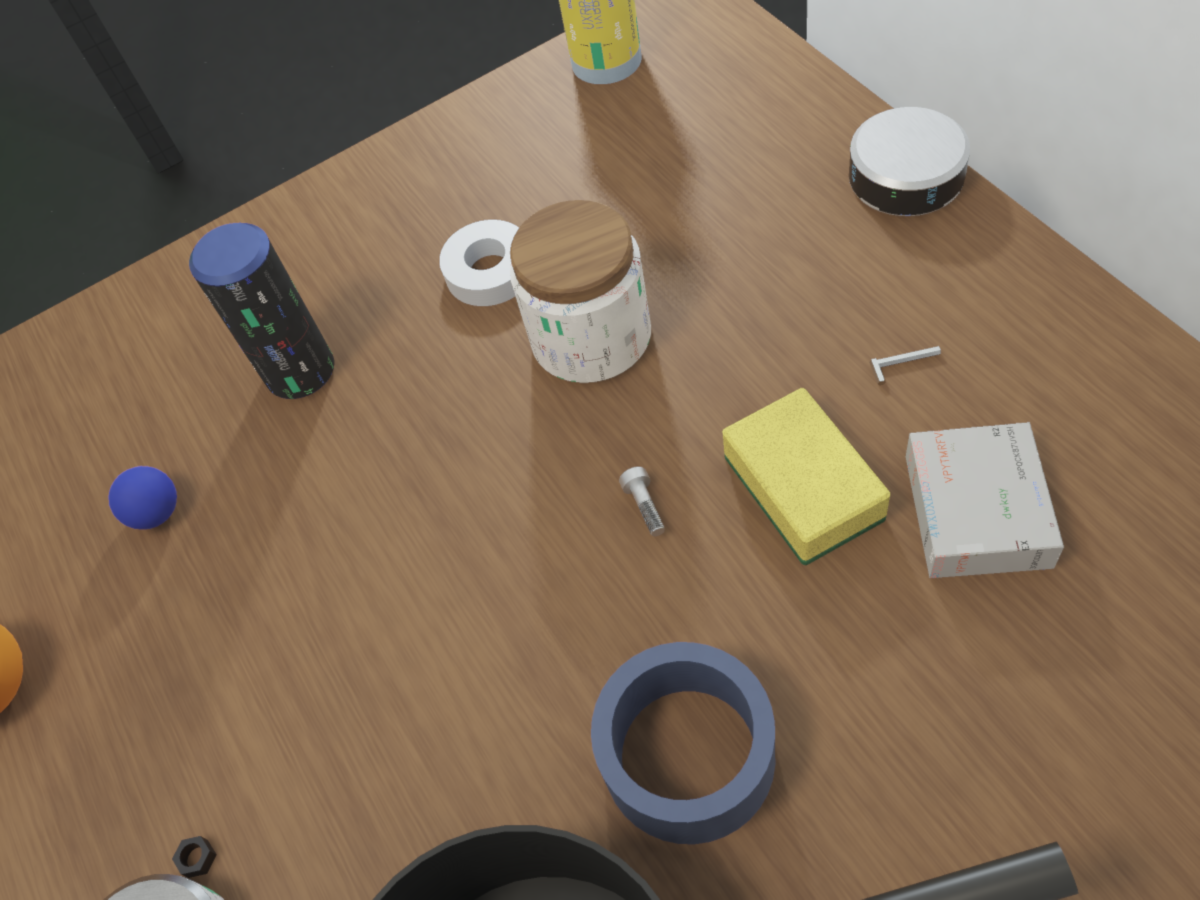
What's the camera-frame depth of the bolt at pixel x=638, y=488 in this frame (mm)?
722
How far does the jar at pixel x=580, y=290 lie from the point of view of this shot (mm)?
707
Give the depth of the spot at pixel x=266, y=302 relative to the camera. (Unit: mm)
731
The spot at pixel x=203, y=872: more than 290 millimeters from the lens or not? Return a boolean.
True
